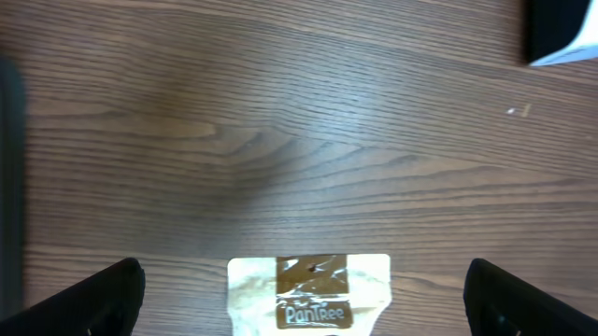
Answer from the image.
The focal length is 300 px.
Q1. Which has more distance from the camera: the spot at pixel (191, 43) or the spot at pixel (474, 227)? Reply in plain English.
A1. The spot at pixel (474, 227) lies farther out.

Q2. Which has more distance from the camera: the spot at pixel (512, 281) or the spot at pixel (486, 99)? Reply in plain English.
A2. The spot at pixel (486, 99) lies farther out.

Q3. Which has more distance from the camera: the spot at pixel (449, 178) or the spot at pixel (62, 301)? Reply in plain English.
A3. The spot at pixel (449, 178) lies farther out.

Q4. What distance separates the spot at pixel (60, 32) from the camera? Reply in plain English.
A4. About 9.2 in.

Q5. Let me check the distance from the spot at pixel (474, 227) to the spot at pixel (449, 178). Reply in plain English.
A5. About 2.4 in.

